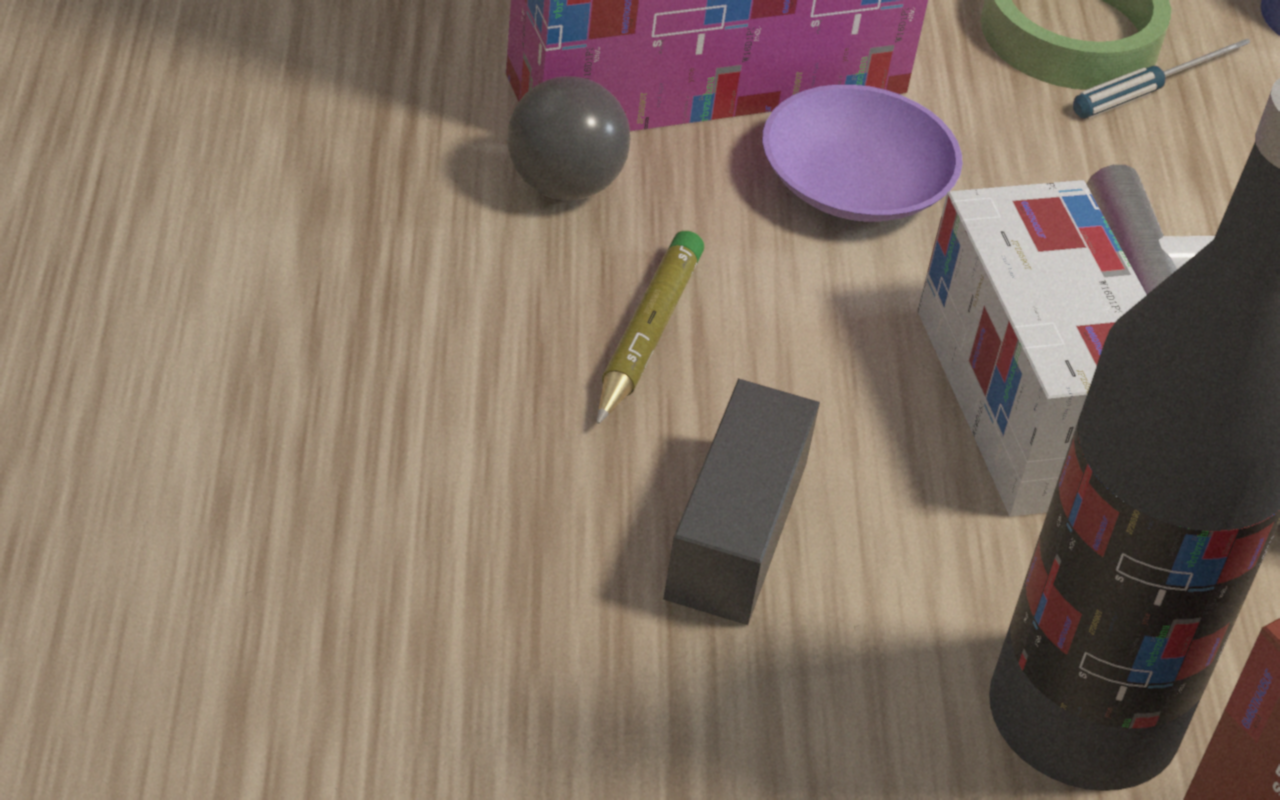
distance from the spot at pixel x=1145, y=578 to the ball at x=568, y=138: 36.9 centimetres
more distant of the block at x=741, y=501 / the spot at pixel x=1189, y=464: The block at x=741, y=501
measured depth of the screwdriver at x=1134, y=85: 118.0 centimetres
